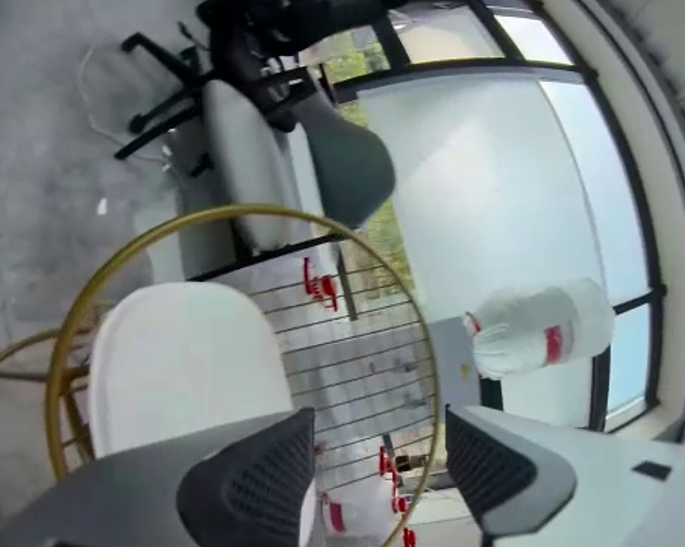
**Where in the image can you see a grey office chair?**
column 337, row 164

